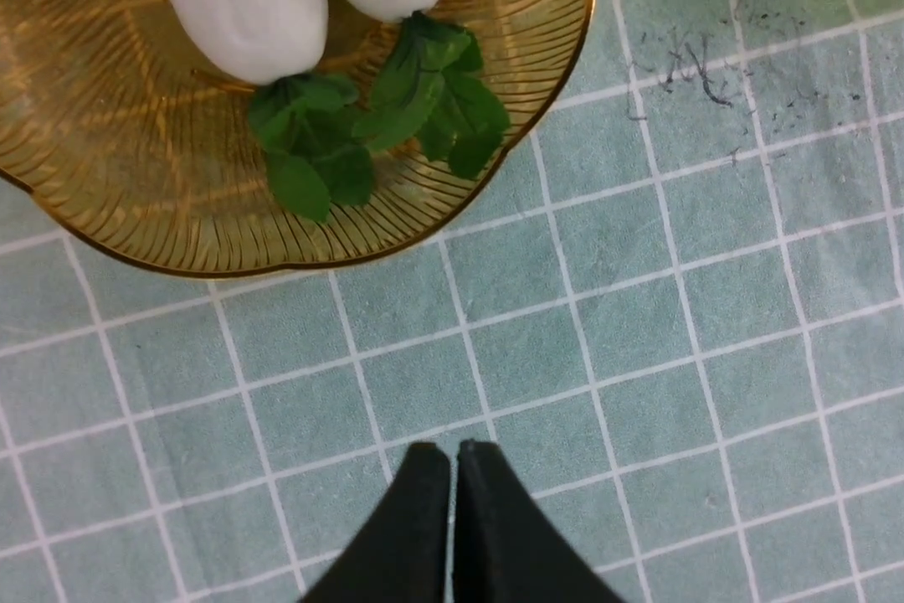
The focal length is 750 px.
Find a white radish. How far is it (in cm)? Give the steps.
Location: (259, 36)
Endpoints: (194, 42), (325, 42)
Size in pixels = 325 - 194 = 131 px
Actual size ≈ 4.5 cm
Depth = focal length × actual size / size in pixels = 750 × 4.5 / 131 = 25.8 cm
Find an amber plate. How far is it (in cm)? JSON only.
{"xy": [73, 89], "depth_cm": 29.4}
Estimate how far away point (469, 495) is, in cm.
9.7
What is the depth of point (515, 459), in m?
0.321
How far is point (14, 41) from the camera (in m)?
0.287
